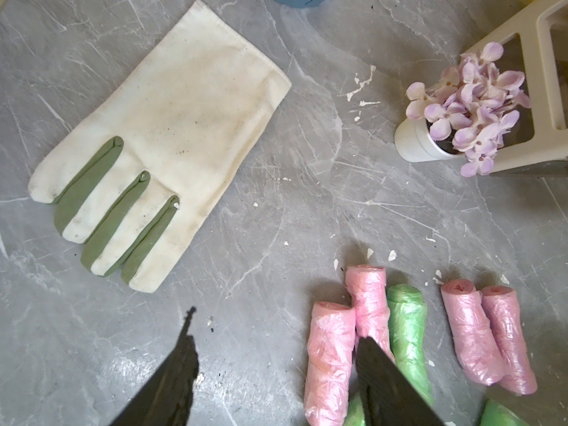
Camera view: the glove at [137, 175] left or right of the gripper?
Left.
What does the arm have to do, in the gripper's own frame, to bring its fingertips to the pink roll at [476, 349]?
218mm to the right, then 175mm down, then 126mm forward.
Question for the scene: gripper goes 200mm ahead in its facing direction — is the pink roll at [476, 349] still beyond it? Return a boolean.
False
